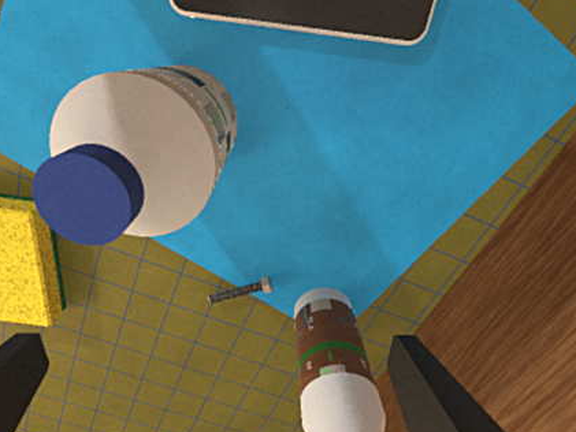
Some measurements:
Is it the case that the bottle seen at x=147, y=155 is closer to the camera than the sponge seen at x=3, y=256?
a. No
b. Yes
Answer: b
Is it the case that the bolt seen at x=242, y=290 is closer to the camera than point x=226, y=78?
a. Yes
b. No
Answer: b
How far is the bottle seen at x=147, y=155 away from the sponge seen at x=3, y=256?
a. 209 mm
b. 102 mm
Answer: a
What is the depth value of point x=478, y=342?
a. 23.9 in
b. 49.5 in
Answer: a
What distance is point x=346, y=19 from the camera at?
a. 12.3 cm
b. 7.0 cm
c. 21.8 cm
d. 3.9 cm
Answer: c
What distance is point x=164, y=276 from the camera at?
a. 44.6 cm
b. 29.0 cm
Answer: b
